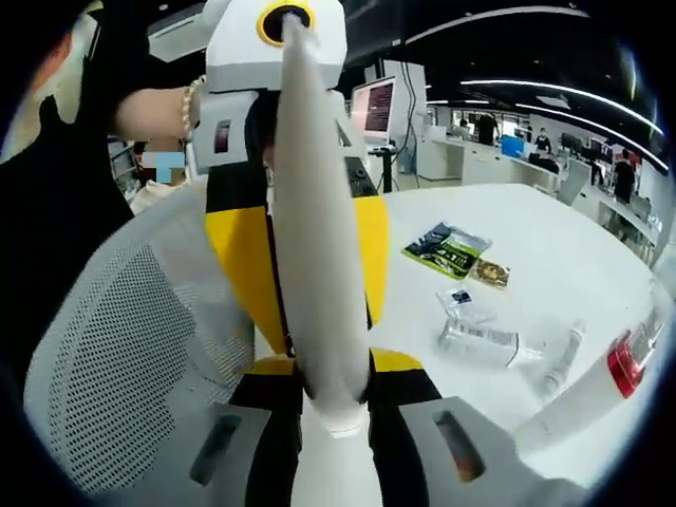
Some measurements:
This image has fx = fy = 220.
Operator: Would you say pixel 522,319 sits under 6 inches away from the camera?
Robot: No
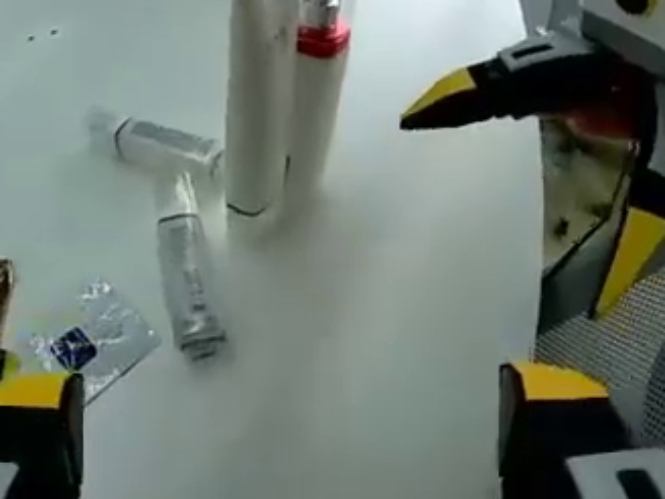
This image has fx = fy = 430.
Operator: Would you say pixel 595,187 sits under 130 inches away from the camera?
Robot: Yes
